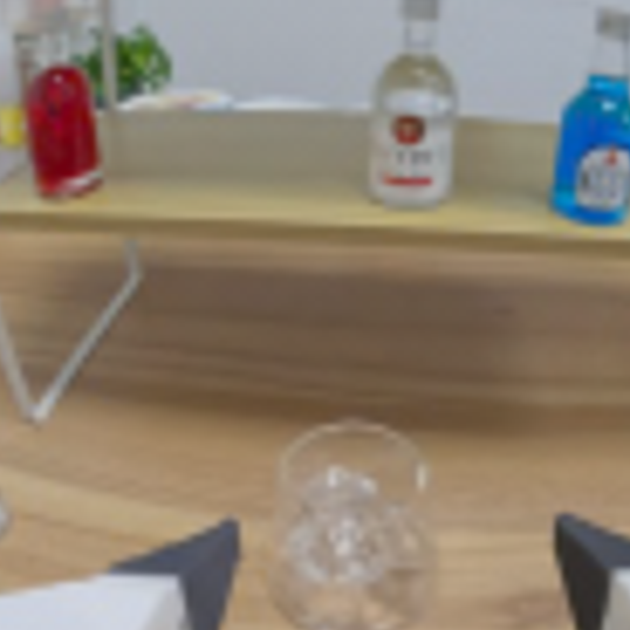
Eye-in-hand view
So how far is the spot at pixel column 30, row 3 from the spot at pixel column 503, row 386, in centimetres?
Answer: Looks like 150.4 cm.
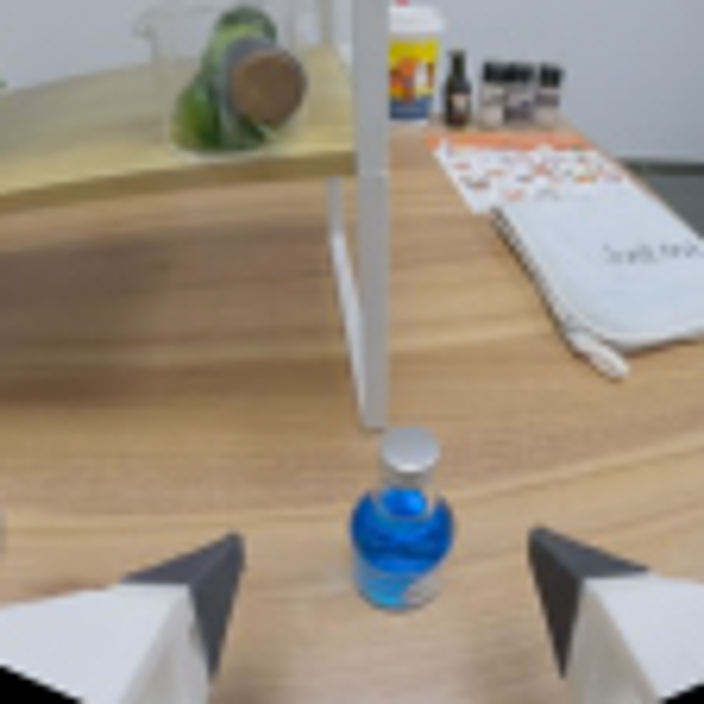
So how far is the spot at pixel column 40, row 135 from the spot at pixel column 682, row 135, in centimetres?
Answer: Looks like 275.1 cm.
